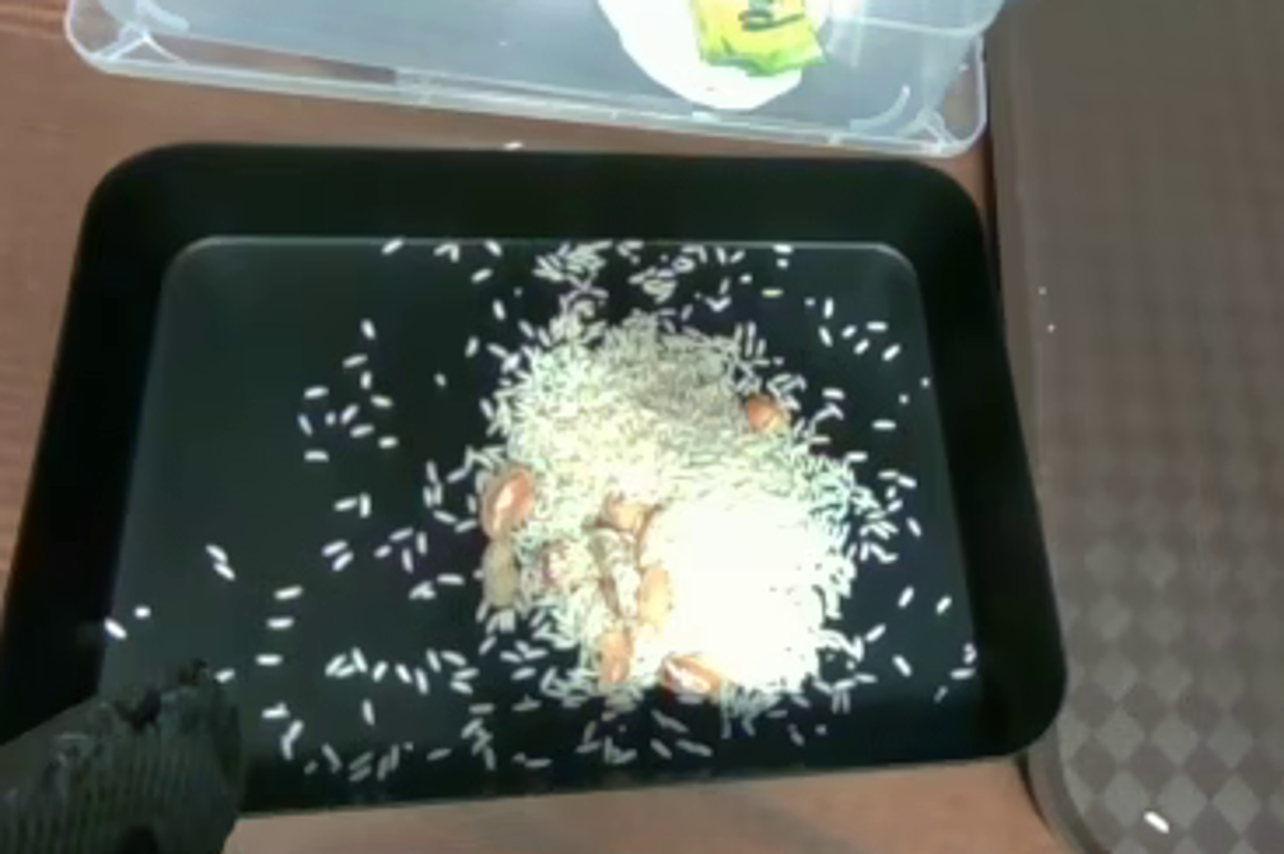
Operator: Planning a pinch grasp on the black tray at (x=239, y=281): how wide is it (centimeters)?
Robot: ~19.0 cm
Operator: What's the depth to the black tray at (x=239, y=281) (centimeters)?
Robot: ~36.1 cm
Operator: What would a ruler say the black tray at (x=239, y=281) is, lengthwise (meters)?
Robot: ~0.277 m
